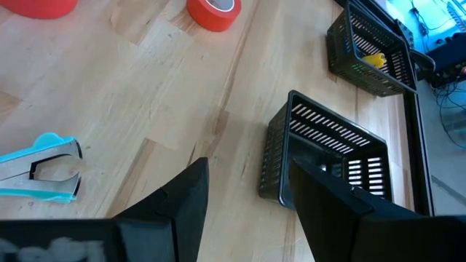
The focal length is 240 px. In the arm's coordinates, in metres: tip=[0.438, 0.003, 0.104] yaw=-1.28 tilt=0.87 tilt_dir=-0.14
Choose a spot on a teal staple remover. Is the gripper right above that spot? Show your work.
Teal staple remover: at (52, 146)
Going straight down, the gripper lands at: (185, 199)
Error right in the picture ≈ -0.097 m
Error up in the picture ≈ 0.024 m
Picture right, in the arm's axes = (cos(yaw), sin(yaw)) = (cos(-1.28), sin(-1.28)) = (0.287, -0.958)
Picture up, in the arm's axes = (-sin(yaw), cos(yaw)) = (0.958, 0.287)
Move = error right × picture right + error up × picture up = -0.097 × (0.287, -0.958) + 0.024 × (0.958, 0.287) = (-0.005, 0.100) m
Target = tip + move = (0.438, 0.003) + (-0.005, 0.100) = (0.433, 0.103) m
Length of the move = √((-0.005)² + 0.100²) = 0.100 m
Lined up (within 0.02 m)? 0.100 ≥ 0.02, so no
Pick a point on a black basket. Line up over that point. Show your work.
Black basket: at (360, 35)
Going straight down, the gripper lands at: (185, 199)
Error right in the picture ≈ 0.281 m
Error up in the picture ≈ 0.290 m
Picture right, in the arm's axes = (cos(yaw), sin(yaw)) = (cos(-1.28), sin(-1.28)) = (0.287, -0.958)
Picture up, in the arm's axes = (-sin(yaw), cos(yaw)) = (0.958, 0.287)
Move = error right × picture right + error up × picture up = 0.281 × (0.287, -0.958) + 0.290 × (0.958, 0.287) = (0.358, -0.186) m
Target = tip + move = (0.438, 0.003) + (0.358, -0.186) = (0.796, -0.183) m
Length of the move = √(0.358² + (-0.186)²) = 0.403 m
Lined up before moving (within 0.02 m)? 0.403 ≥ 0.02, so no
